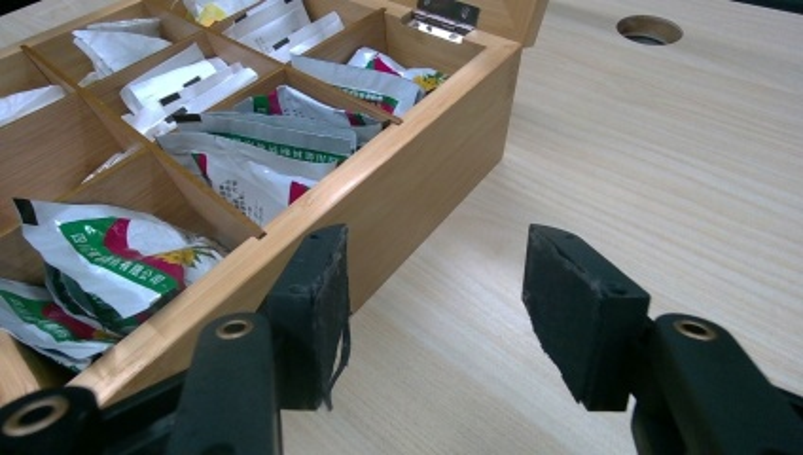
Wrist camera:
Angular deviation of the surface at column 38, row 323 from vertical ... 29 degrees
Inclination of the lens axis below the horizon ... 52 degrees
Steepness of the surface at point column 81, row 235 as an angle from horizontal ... 36 degrees
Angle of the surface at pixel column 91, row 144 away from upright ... 2 degrees
